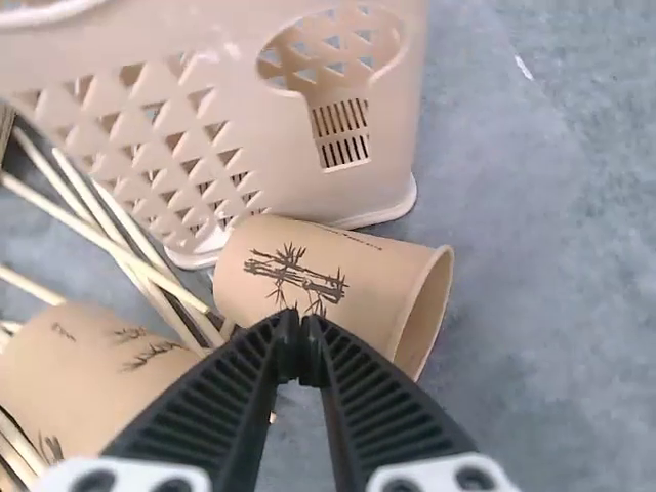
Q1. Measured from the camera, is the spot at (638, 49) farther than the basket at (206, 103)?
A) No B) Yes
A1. B)

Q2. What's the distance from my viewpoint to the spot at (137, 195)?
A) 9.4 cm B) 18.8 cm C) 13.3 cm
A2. B)

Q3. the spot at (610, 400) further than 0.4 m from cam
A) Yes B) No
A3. B)

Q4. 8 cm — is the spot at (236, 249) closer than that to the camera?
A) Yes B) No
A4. B)

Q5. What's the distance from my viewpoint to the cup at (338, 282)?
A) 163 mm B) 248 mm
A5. A)

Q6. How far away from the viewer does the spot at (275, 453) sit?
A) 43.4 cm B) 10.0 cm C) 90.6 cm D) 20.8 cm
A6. D)

